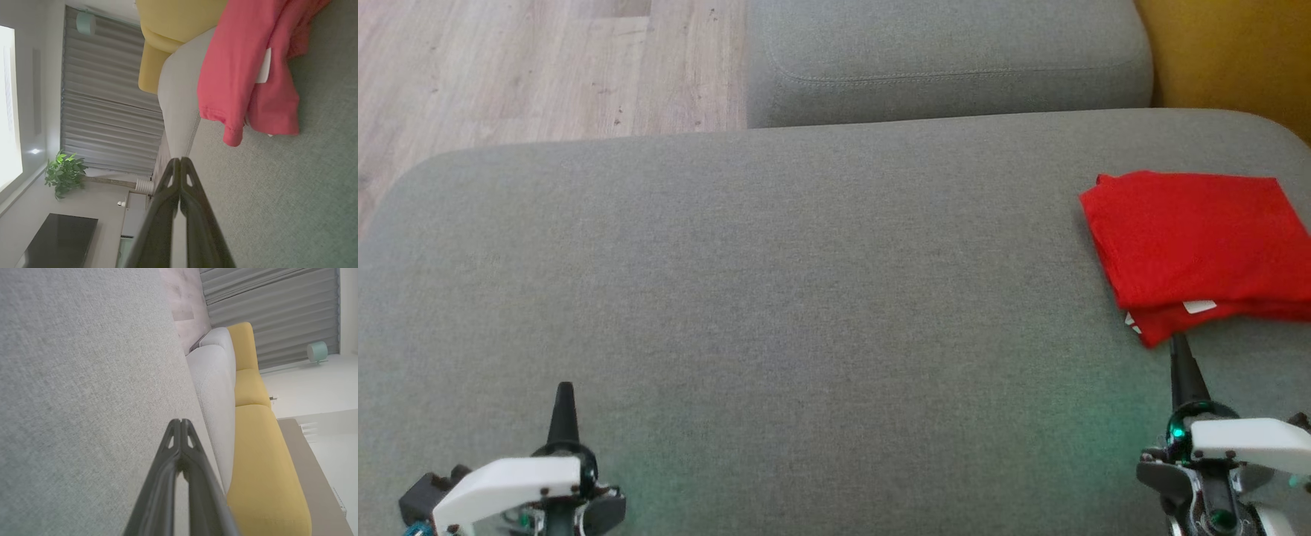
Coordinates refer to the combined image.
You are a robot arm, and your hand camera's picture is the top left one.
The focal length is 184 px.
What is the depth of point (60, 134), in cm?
375.1
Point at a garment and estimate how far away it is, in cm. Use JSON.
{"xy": [248, 74], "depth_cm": 14.7}
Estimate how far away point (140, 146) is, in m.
4.092
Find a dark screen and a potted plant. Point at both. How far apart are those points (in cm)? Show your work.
Dark screen: at (58, 242), depth ≈ 236.4 cm
Potted plant: at (64, 173), depth ≈ 309.6 cm
Gap across the image ≈ 89.4 cm
Depth gap = 309.6 − 236.4 = 73.2 cm
Total distance = √(gap across the image² + depth gap²) = √(89.4² + 73.2²) = 115.5 cm
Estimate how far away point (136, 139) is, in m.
4.008
